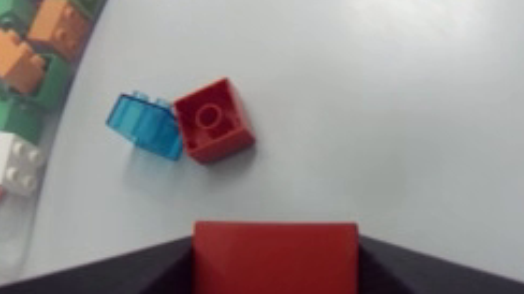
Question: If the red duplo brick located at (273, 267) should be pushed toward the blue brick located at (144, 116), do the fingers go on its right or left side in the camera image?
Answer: right

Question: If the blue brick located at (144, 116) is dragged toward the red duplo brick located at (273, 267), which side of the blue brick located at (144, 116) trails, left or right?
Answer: left

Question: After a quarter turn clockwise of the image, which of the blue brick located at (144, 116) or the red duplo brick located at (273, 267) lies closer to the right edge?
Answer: the blue brick

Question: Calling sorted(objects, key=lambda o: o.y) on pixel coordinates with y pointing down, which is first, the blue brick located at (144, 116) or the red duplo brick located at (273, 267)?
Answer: the blue brick

